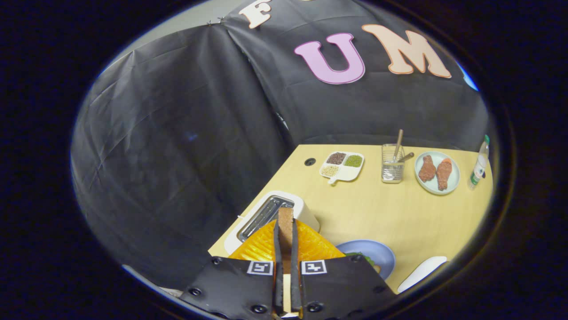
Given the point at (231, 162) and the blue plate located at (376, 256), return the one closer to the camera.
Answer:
blue plate located at (376, 256)
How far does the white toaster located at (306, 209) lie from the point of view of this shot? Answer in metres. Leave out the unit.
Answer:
0.302
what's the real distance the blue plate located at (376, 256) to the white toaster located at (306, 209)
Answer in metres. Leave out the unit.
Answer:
0.233
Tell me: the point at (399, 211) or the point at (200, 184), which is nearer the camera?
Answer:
point at (399, 211)
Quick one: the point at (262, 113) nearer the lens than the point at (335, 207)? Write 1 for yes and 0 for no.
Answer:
0
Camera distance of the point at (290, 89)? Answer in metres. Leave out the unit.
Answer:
0.736
